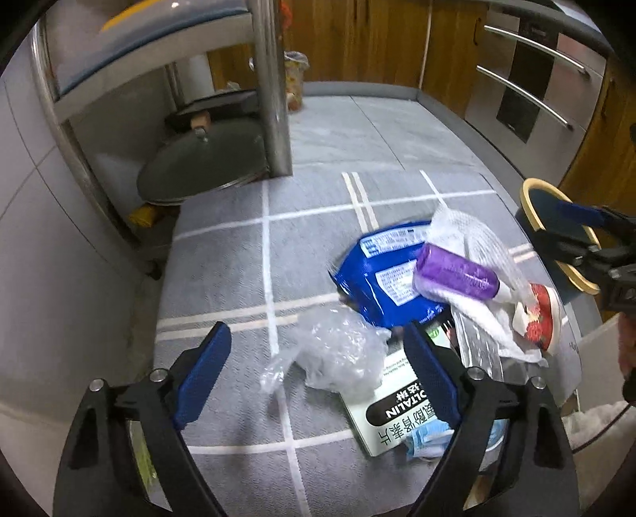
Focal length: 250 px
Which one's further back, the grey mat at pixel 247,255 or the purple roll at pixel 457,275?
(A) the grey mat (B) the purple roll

(A) the grey mat

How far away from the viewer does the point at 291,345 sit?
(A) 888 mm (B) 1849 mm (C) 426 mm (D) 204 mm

(D) 204 mm

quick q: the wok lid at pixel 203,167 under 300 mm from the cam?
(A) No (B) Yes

(A) No

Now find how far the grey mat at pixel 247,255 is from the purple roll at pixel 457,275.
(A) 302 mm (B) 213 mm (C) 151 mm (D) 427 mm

(B) 213 mm

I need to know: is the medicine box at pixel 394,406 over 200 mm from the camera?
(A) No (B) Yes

(A) No

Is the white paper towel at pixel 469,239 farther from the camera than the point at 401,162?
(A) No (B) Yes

(A) No

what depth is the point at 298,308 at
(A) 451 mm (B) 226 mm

(B) 226 mm

